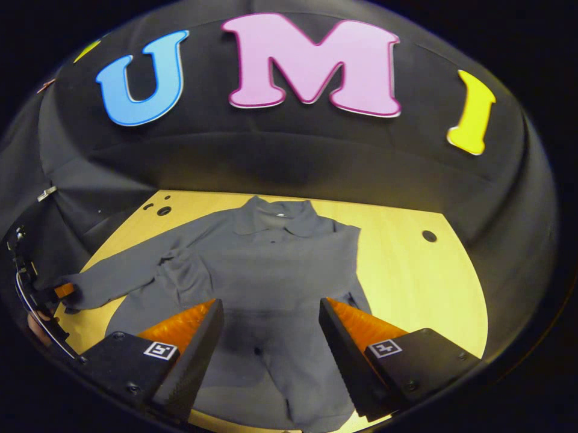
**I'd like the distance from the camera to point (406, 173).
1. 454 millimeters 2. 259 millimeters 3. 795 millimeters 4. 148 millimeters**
1.

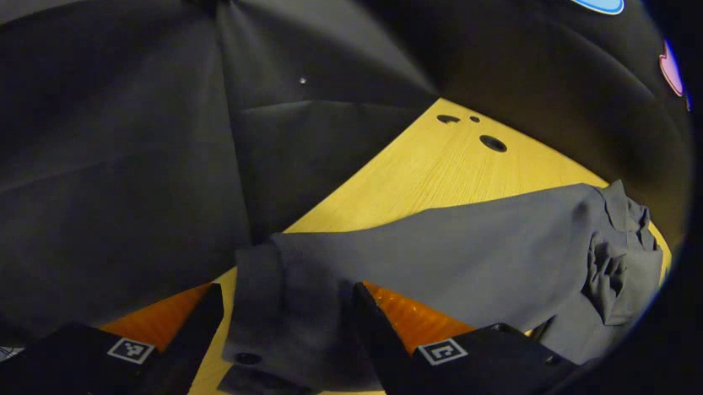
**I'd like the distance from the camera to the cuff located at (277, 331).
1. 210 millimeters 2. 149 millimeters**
2.

